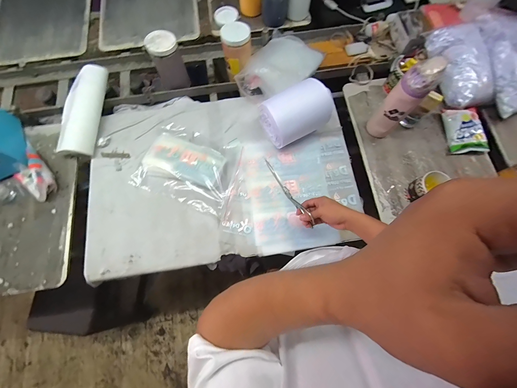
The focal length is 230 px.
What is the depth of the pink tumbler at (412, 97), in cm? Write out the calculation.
Edges: (443, 56), (368, 133)
True size ≈ 31.0 cm
Apparent size = √((443 - 368)² + (133 - 56)²) = 107 px
Depth = focal length · true size / apparent size = 230 · 31.0 / 107 = 66.6 cm
